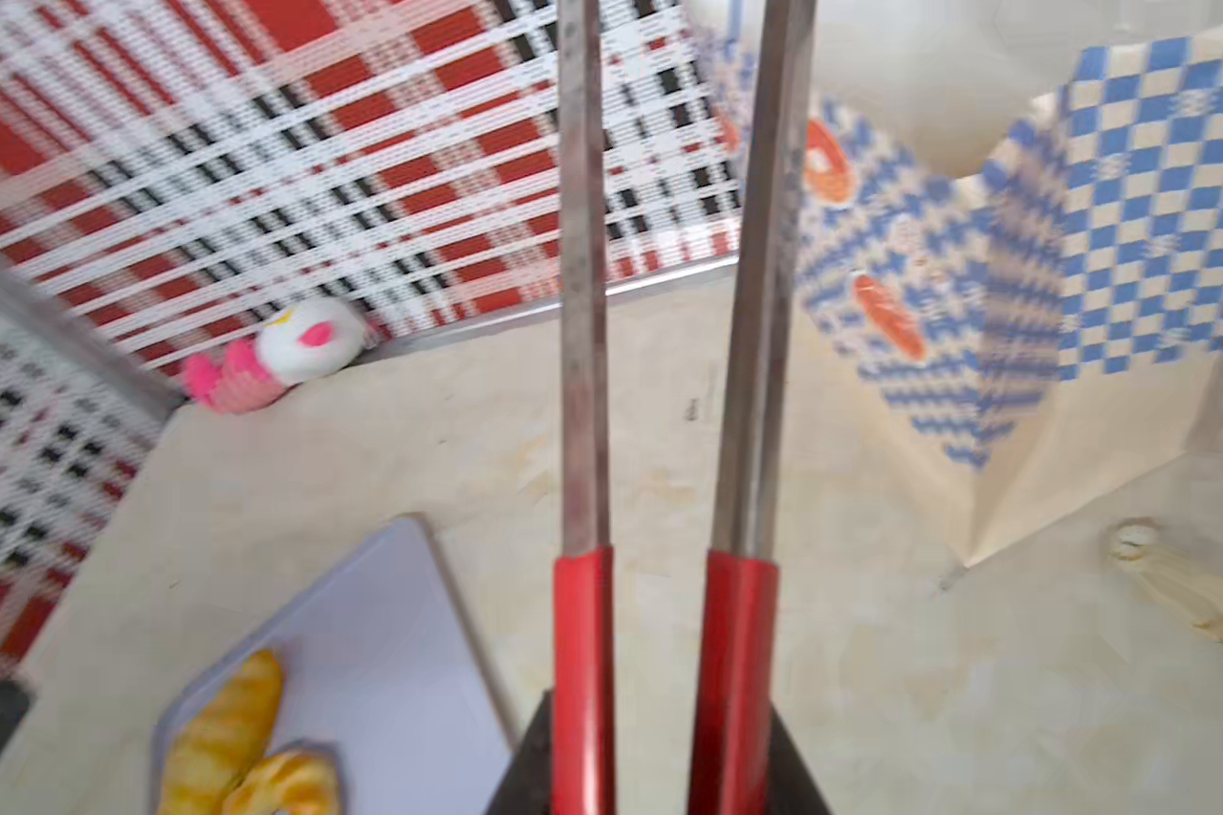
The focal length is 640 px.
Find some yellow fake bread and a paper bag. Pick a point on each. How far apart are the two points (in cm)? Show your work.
Yellow fake bread: pixel (222, 742), depth ≈ 47.4 cm
Paper bag: pixel (999, 53), depth ≈ 39.1 cm
Offset in the image plane ≈ 68.7 cm
Depth offset = 47.4 − 39.1 = 8.3 cm
Straight-line distance = √(offset in the image plane² + depth offset²) = √(68.7² + 8.3²) = 69.2 cm
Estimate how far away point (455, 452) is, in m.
0.629
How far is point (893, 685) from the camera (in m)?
0.380
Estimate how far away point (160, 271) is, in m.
0.754
